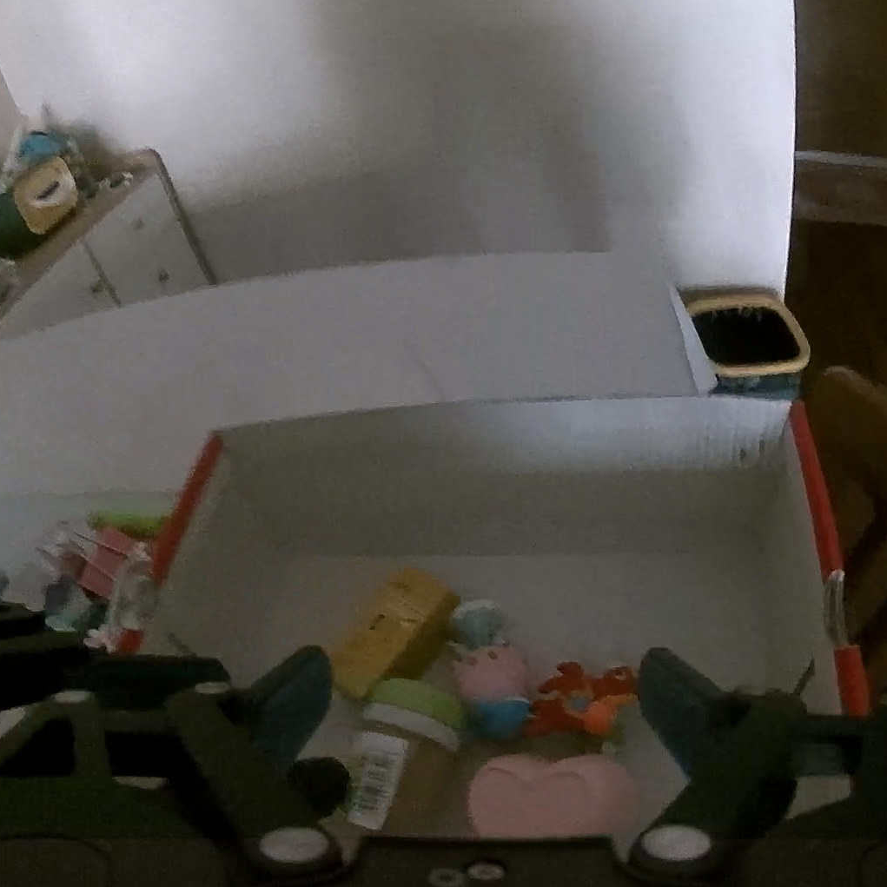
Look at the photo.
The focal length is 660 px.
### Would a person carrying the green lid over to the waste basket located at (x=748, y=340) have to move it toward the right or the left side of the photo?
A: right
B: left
A

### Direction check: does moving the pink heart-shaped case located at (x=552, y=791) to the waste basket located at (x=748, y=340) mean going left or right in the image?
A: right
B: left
A

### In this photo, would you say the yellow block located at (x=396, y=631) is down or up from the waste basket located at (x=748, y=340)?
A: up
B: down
B

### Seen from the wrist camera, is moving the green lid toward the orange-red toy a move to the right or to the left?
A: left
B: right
B

